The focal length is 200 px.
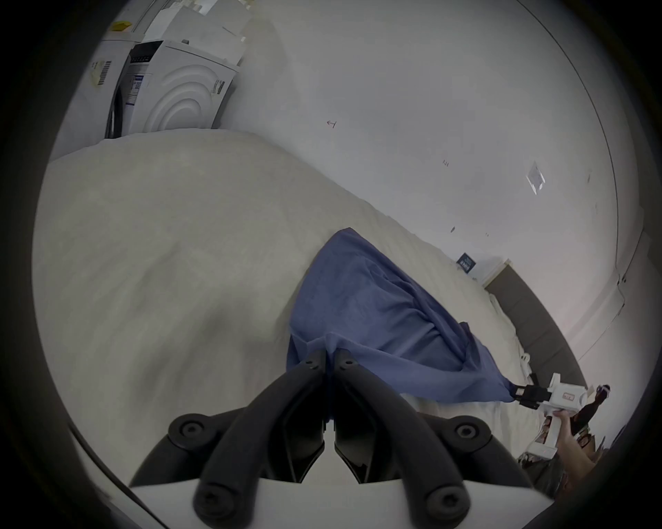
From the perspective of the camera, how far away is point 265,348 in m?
0.180

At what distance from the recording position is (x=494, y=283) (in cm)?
116.6

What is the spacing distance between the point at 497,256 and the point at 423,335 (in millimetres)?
1473

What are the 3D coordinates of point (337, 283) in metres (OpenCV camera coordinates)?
(0.010, 0.029, 0.307)

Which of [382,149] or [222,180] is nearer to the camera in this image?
[222,180]

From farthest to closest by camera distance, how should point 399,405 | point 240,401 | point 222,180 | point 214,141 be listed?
point 214,141, point 222,180, point 240,401, point 399,405

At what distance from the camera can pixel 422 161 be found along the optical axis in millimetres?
919

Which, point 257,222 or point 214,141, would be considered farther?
point 214,141

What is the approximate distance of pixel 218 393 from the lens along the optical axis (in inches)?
4.87

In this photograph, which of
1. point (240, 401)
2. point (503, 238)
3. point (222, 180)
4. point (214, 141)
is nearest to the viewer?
point (240, 401)

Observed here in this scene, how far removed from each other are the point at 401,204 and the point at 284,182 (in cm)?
78.7

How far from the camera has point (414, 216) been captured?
110.5 cm

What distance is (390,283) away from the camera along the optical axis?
1.207 ft

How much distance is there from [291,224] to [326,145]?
2.586ft

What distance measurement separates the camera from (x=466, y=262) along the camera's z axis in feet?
4.099

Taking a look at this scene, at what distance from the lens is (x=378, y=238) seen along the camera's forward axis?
23.41 inches

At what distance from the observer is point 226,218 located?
279 millimetres

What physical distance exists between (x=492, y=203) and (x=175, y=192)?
1.560 meters

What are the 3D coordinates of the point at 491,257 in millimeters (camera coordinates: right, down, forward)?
(1249, -60, 1203)

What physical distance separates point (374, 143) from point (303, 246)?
0.874 m

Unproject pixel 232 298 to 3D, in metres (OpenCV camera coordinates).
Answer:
(-0.109, 0.036, 0.197)

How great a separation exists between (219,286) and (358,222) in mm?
490
